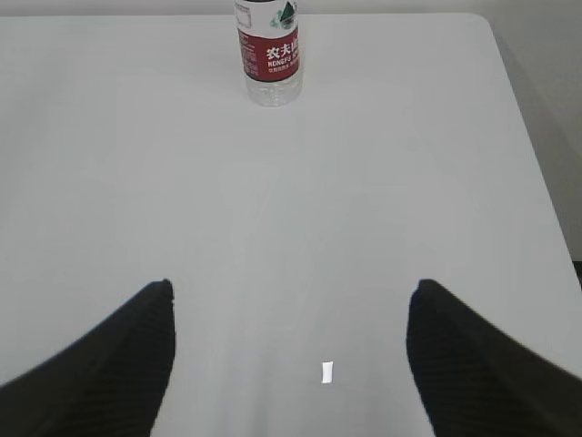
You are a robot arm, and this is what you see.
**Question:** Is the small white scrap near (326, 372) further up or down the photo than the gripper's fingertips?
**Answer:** down

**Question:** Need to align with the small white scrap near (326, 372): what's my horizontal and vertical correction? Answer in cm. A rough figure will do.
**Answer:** 3 cm right, 17 cm down

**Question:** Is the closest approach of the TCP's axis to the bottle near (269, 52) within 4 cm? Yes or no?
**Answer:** yes

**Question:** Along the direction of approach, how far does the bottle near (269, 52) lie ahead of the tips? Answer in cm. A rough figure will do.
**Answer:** 37 cm

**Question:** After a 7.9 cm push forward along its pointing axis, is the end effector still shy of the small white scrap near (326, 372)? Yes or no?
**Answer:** yes

